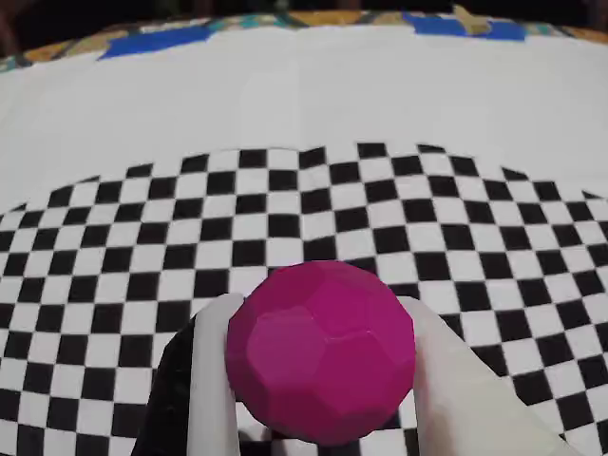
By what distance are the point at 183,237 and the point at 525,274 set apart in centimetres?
20.1

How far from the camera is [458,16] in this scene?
0.512 m

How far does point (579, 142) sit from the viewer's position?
376mm

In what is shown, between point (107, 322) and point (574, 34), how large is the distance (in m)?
0.552

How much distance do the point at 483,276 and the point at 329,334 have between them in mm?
211

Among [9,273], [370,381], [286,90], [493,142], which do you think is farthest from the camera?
[286,90]

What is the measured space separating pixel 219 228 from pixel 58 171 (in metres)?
0.151

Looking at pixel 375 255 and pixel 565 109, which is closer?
pixel 375 255

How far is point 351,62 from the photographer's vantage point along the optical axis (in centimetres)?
43.5

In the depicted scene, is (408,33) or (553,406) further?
(408,33)

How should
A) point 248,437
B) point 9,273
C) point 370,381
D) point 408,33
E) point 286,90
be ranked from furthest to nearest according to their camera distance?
point 408,33 → point 286,90 → point 9,273 → point 248,437 → point 370,381

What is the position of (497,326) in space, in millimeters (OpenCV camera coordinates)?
(82, 54, 260)

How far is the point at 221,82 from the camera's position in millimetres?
411

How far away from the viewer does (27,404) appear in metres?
0.211

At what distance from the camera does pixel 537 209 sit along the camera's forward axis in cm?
32.2

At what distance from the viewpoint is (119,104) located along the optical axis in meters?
0.393

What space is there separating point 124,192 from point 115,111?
0.105m

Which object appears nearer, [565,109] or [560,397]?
[560,397]

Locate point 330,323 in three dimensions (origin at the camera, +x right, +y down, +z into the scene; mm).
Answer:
(-2, 17, 88)

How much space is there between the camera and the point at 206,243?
0.293 metres

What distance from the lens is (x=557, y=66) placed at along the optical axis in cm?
45.8

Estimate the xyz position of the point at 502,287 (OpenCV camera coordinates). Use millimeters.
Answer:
(89, 35, 278)

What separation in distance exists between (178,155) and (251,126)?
0.190 ft
